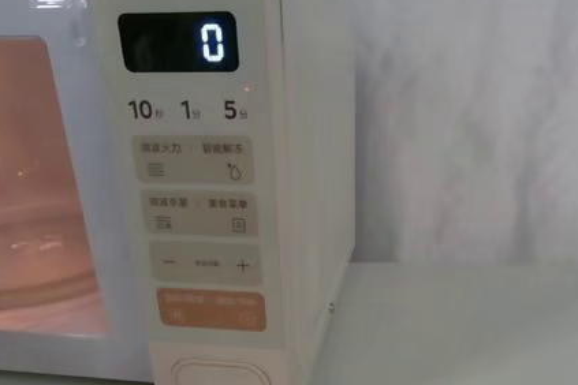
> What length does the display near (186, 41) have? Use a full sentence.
In real life, the display near (186, 41) is about 0.052 m long.
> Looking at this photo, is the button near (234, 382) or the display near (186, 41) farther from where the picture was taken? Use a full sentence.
From the camera's viewpoint, the farther of the button near (234, 382) and the display near (186, 41) is the button.
